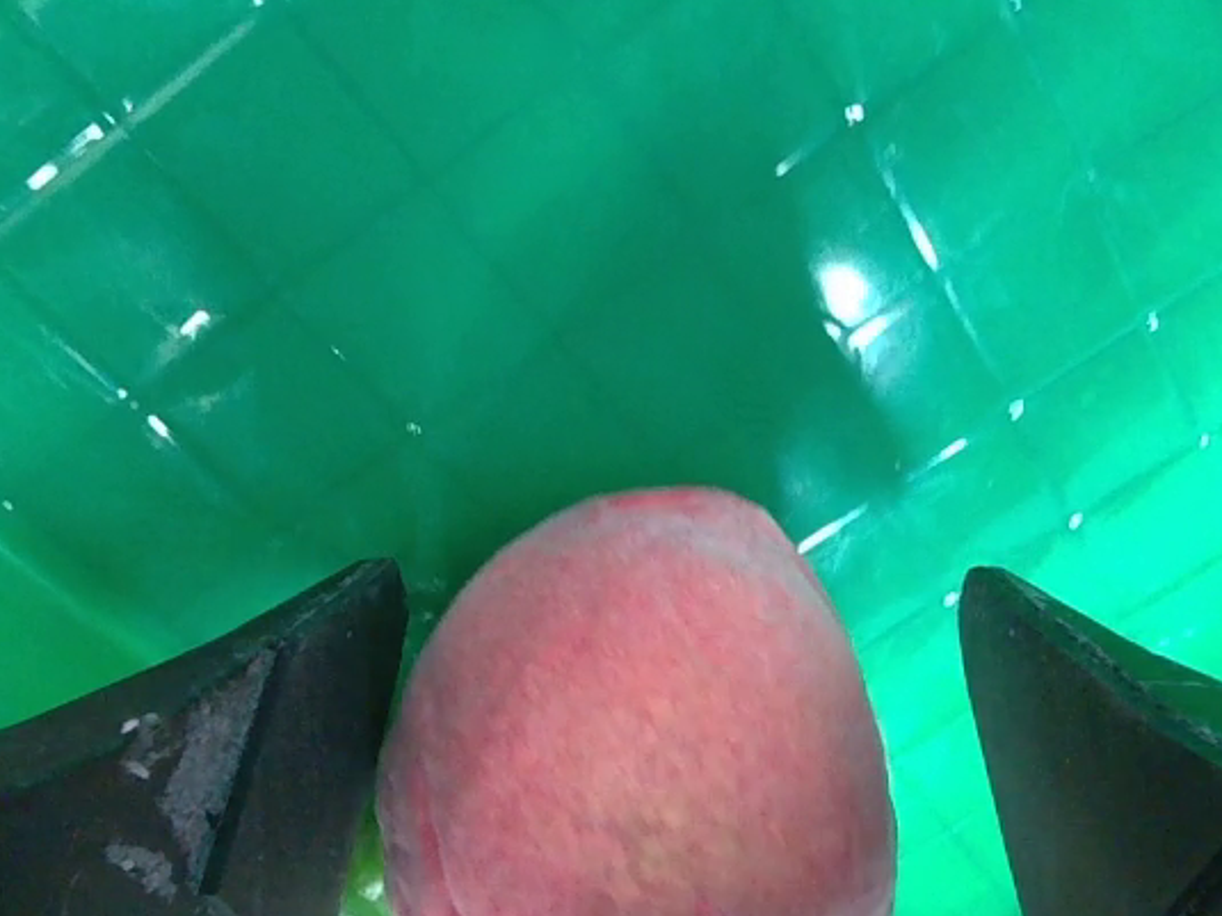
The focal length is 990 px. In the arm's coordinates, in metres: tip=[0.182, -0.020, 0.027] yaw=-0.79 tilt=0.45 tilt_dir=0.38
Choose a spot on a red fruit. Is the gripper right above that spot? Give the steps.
Red fruit: at (633, 800)
Where the gripper would land: (674, 591)
Error right in the picture ~ -0.011 m
Error up in the picture ~ -0.009 m
Picture right, in the arm's axes = (cos(yaw), sin(yaw)) = (cos(-0.79), sin(-0.79)) = (0.704, -0.710)
Picture up, in the arm's axes = (-sin(yaw), cos(yaw)) = (0.710, 0.704)
Move = error right * picture right + error up * picture up = -0.011 * (0.704, -0.710) + (-0.009) * (0.710, 0.704) = (-0.014, 0.001) m
New position = tip + move = (0.182, -0.020) + (-0.014, 0.001) = (0.168, -0.019) m
Length of the move = sqrt((-0.014)**2 + 0.001**2) = 0.014 m
Lined up (within 0.02 m)? 0.014 < 0.02, so yes
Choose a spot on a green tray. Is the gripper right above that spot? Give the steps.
Green tray: at (270, 240)
Where the gripper would land: (674, 591)
Error right in the picture ~ -0.052 m
Error up in the picture ~ 0.053 m
Picture right, in the arm's axes = (cos(yaw), sin(yaw)) = (cos(-0.79), sin(-0.79)) = (0.704, -0.710)
Picture up, in the arm's axes = (-sin(yaw), cos(yaw)) = (0.710, 0.704)
Move = error right * picture right + error up * picture up = -0.052 * (0.704, -0.710) + 0.053 * (0.710, 0.704) = (0.001, 0.074) m
New position = tip + move = (0.182, -0.020) + (0.001, 0.074) = (0.183, 0.054) m
Length of the move = sqrt(0.001**2 + 0.074**2) = 0.074 m
Lined up (within 0.02 m)? 0.074 >= 0.02, so no
